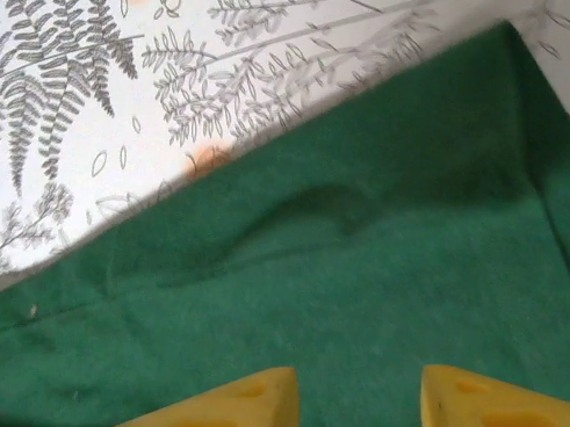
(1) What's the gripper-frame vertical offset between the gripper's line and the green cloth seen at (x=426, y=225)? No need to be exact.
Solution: 6 millimetres up
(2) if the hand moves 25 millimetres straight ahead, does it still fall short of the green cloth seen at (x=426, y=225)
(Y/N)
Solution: Y
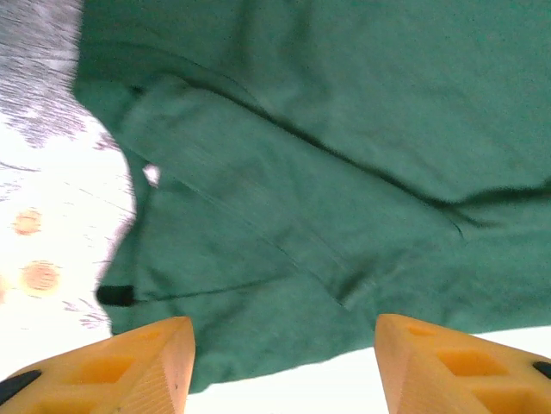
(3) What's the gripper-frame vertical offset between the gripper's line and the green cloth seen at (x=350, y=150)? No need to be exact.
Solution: 6 millimetres up
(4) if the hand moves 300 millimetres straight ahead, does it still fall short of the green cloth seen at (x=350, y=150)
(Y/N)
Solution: N
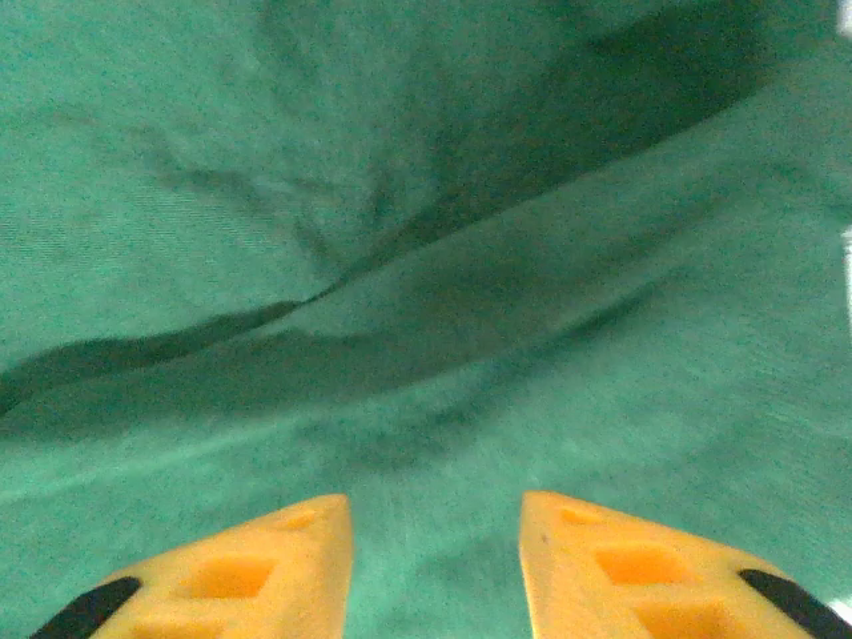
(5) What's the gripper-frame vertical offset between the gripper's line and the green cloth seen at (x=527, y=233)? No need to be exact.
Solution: 33 millimetres up
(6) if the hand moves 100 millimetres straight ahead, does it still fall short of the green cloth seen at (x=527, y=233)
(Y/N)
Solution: N
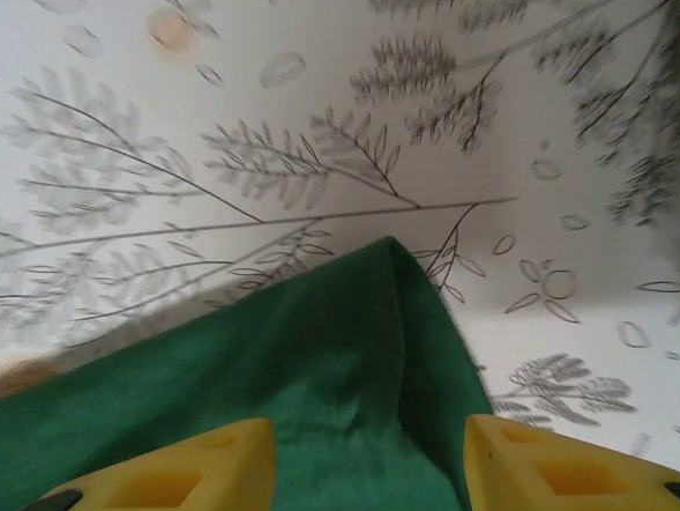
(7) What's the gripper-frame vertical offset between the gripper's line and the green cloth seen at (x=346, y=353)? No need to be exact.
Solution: 3 millimetres up
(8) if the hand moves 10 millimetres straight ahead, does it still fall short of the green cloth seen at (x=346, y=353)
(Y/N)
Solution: Y
